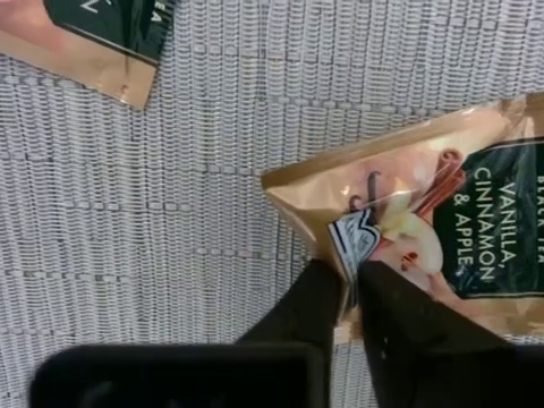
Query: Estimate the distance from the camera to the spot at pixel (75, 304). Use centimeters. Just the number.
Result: 12.5
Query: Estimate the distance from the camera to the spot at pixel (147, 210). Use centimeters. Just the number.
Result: 11.5
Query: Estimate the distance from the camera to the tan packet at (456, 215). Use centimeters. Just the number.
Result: 9.2
